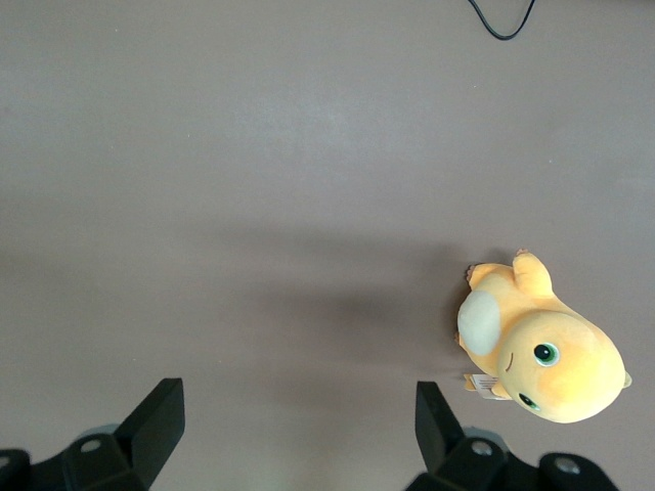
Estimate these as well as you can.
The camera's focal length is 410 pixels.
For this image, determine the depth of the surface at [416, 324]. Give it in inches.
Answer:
It's roughly 24.0 inches from the lens.
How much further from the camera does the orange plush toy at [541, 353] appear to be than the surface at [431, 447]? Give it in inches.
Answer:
12.1 inches farther.
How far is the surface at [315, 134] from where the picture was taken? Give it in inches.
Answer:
The camera is 21.8 inches from the surface at [315, 134].
